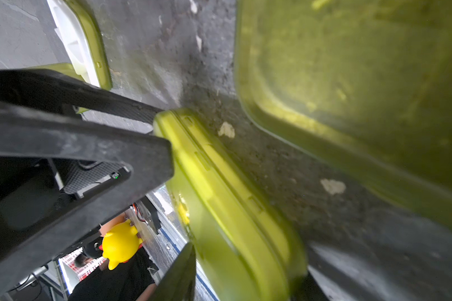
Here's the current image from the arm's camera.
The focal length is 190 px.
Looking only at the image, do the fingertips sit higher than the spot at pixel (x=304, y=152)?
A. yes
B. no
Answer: B. no
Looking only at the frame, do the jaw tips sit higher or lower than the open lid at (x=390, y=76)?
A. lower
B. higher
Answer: A. lower
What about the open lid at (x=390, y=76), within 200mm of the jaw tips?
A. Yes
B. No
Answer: A. Yes
